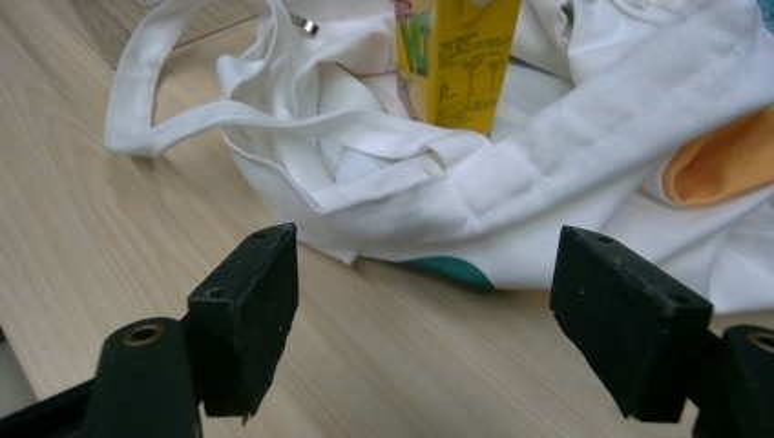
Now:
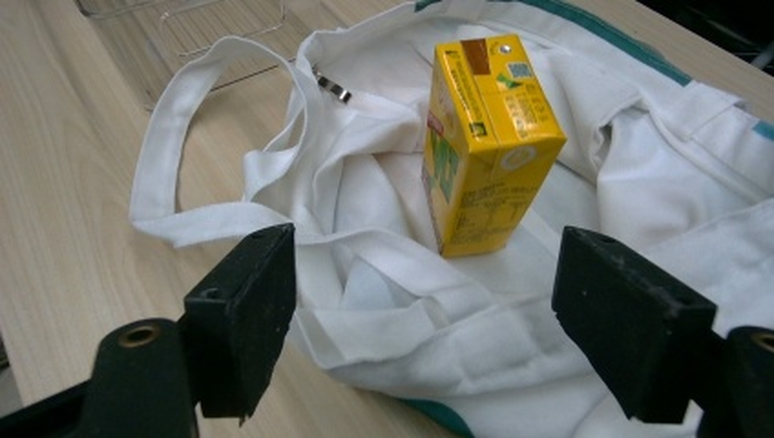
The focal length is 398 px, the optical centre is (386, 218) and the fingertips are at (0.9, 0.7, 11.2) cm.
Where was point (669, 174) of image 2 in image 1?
[634, 36]
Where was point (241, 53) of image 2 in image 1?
[202, 3]
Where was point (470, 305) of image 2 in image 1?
[465, 148]
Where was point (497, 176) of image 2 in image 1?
[469, 16]
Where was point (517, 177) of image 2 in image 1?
[489, 21]
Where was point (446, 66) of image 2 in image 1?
out of view
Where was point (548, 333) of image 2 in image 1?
[545, 154]
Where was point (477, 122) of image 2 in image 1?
out of view
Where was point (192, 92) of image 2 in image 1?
[158, 42]
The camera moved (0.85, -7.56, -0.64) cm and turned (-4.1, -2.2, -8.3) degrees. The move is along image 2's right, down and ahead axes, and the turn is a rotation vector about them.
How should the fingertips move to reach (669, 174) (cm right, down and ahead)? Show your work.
Match in image 1: (634, 36)
Lens distortion: small
Without the rotation = (634, 36) rotated by (4.1, 2.2, 8.3) degrees = (692, 37)
Parallax in y = 37 − 174 = -137 px
Pixels from centre = 37 − 218 = -181 px
Depth = (focal length × move down − pixels from centre × move ahead) / parallax = (398 × (-7.56) − (-181) × (-0.64)) / (-137) = (-3008.88 − 115.84) / (-137) = -3124.72 / (-137) = 22.8 cm
Right of the camera ≈ 16.4 cm
Down from the camera ≈ -2.6 cm
Offset = (right, down, depth) − fingertips = (16.4, -2.6, 22.8) − (0.9, 0.7, 11.2) = (15.5, -3.3, 11.6) cm
If I closed now, would that point be between the fingertips? no
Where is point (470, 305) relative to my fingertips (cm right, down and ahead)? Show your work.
Match in image 1: (465, 148)
Lens distortion: small
Without the rotation = (465, 148) rotated by (4.1, 2.2, 8.3) degrees = (494, 131)
Parallax in y = 131 − 305 = -174 px
Pixels from centre = 131 − 218 = -87 px
Depth = (focal length × move down − pixels from centre × move ahead) / parallax = (398 × (-7.56) − (-87) × (-0.64)) / (-174) = (-3008.88 − 55.68) / (-174) = -3064.56 / (-174) = 17.6 cm
Right of the camera = (x − centre x) × depth / focal length = (470 − 386) × 17.6 / 398 = 3.7 cm
Down from the camera = (y − centre y) × depth / focal length = (305 − 218) × 17.6 / 398 = 3.8 cm
Offset = (right, down, depth) − fingertips = (3.7, 3.8, 17.6) − (0.9, 0.7, 11.2) = (2.8, 3.1, 6.4) cm
If I closed now, would that point be between the fingertips? no
